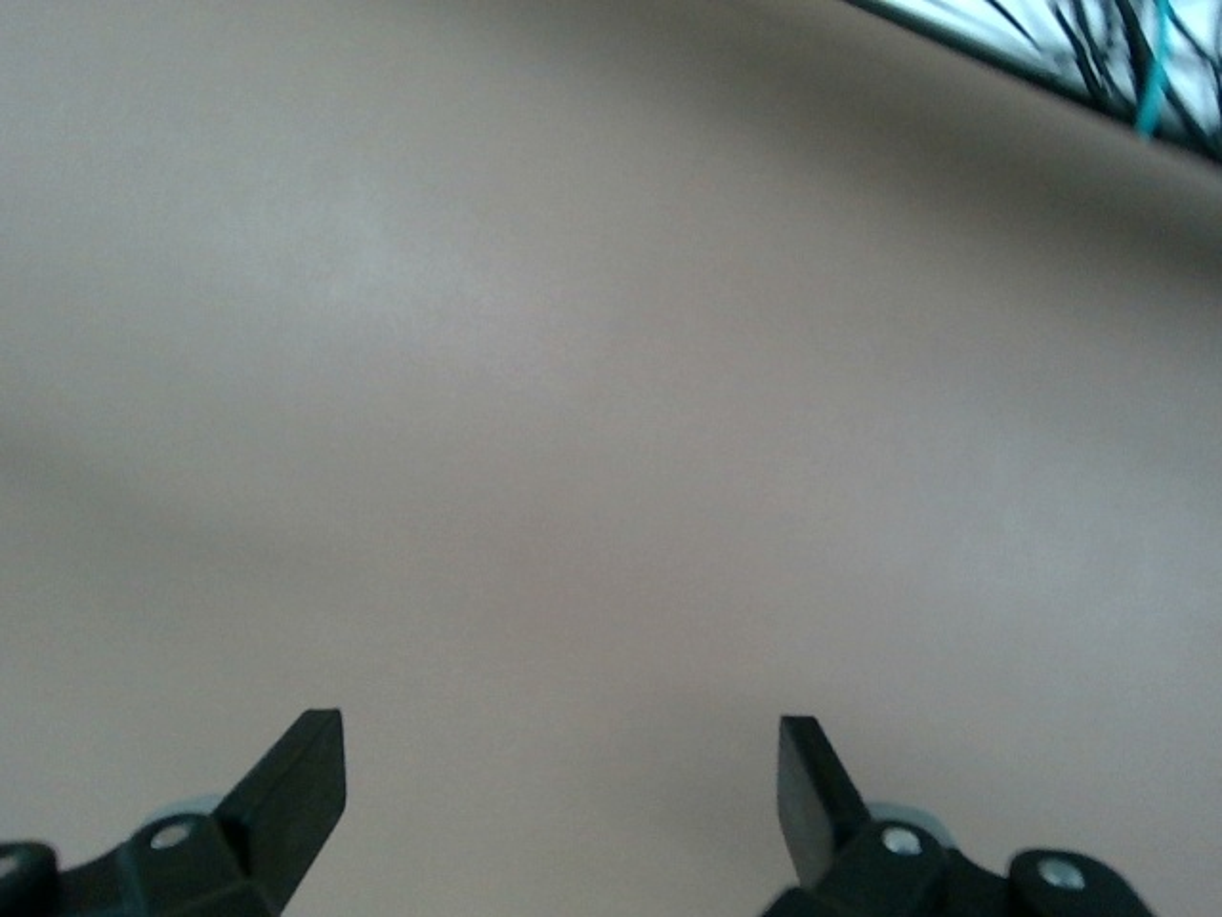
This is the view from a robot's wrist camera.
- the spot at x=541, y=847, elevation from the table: 0.0 cm
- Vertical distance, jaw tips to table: 34.4 cm
